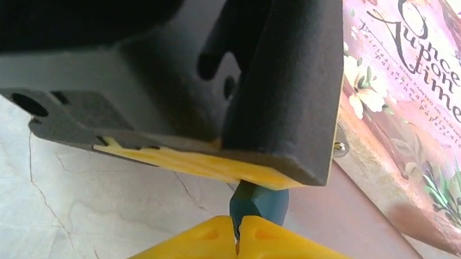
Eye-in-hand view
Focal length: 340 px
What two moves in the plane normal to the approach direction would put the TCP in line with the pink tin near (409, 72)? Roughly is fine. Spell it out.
eight centimetres to the right and two centimetres up

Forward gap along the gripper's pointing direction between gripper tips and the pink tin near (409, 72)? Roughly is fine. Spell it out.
eight centimetres

